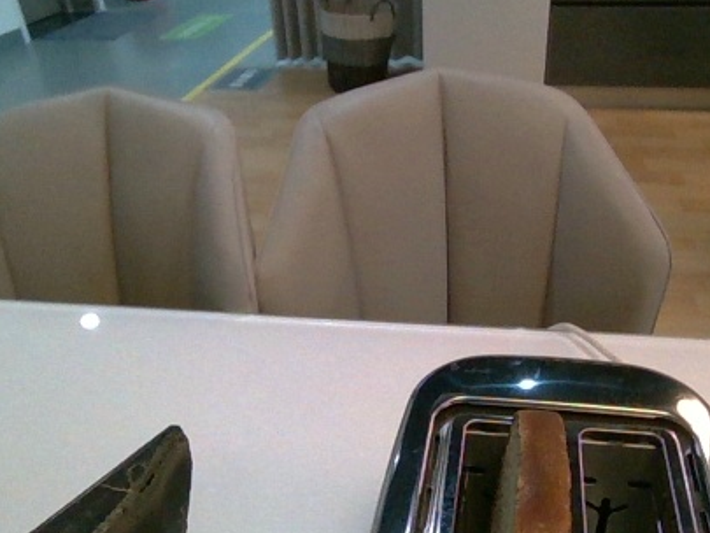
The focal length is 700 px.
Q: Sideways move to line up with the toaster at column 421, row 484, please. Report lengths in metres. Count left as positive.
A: +0.007
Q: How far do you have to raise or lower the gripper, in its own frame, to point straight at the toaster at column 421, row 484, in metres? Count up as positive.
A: -0.150
